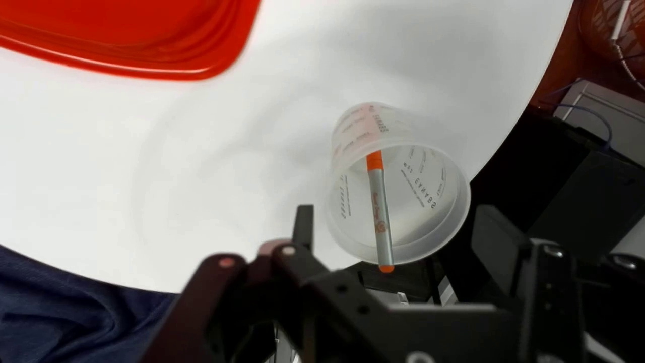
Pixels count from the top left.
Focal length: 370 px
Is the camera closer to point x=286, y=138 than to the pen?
No.
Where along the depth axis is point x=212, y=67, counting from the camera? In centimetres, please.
Roughly 28.3 cm from the viewpoint.
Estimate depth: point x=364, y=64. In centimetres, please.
I'd say 29.8 cm.
